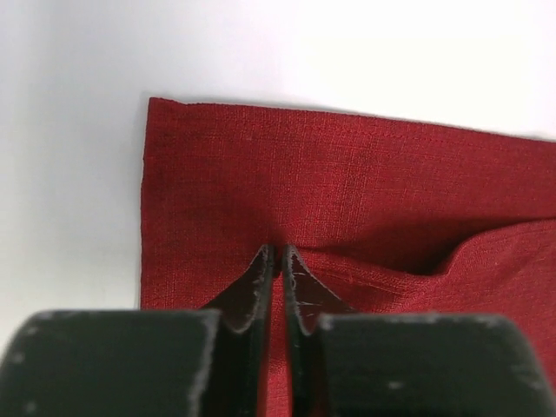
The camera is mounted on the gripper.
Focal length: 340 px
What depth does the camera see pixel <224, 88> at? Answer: Approximately 12.5 centimetres.
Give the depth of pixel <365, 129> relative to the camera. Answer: Approximately 14.7 centimetres.
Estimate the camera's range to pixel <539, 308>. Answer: Approximately 22.8 centimetres.
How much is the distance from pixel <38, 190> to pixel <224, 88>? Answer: Approximately 7.5 centimetres.
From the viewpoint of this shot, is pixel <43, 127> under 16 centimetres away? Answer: Yes.
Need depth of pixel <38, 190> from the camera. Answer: Approximately 11.7 centimetres.
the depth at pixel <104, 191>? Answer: Approximately 12.4 centimetres.
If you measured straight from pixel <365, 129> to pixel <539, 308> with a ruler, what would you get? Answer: Approximately 19.0 centimetres.
